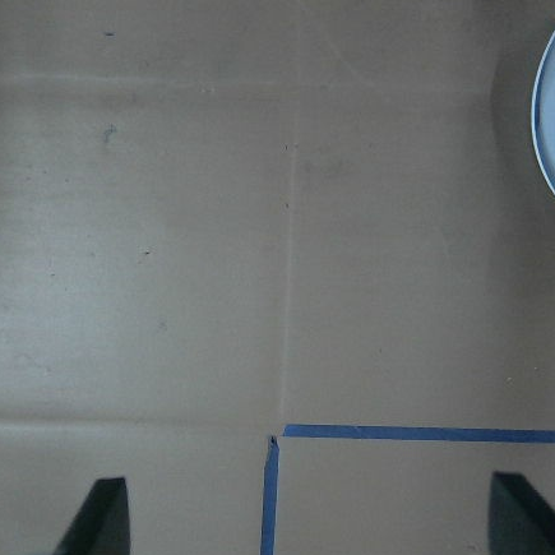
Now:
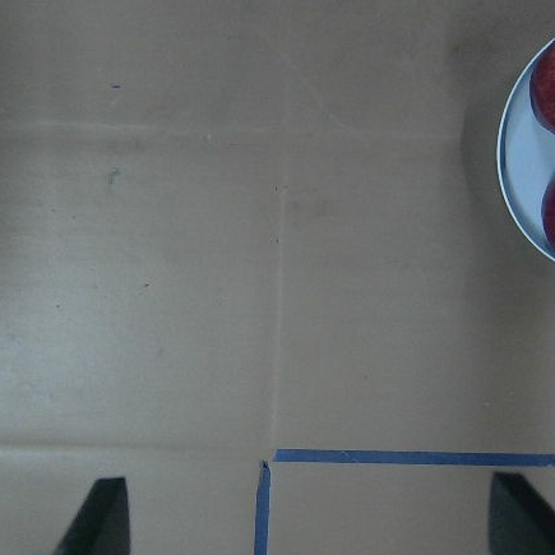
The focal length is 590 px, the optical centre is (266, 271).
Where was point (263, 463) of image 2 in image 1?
[271, 439]
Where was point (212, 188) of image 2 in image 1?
[216, 147]
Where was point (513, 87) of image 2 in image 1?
[553, 33]
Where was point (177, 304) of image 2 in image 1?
[180, 273]
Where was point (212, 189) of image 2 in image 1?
[216, 149]
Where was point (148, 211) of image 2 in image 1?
[147, 173]
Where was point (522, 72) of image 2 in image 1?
out of view
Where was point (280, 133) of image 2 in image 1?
[290, 86]
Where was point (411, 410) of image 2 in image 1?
[428, 385]
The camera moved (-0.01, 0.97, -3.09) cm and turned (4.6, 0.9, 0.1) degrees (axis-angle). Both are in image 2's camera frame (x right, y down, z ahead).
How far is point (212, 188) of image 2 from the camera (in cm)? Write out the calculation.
Match in image 1: (216, 147)
Lens distortion: small
With the camera's turn undone = (216, 147) rotated by (-4.6, -0.9, -0.1) degrees = (207, 196)
Parallax in y = 196 - 188 = 8 px, too small to triangulate
Depth by eye ~ 42.4 cm
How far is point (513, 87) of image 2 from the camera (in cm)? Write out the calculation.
Match in image 1: (553, 33)
Lens distortion: small
With the camera's turn undone = (553, 33) rotated by (-4.6, -0.9, -0.1) degrees = (533, 87)
Parallax in x = 533 - 513 = 20 px
Pixels from centre = 533 - 266 = 267 px
Depth = (focal length * move right - pixels from centre * move ahead) / parallax = (590 * (-0.01) - 267 * (-3.09)) / 20 = (-5.9 - (-825.03)) / 20 = 819.13 / 20 = 41.0 cm
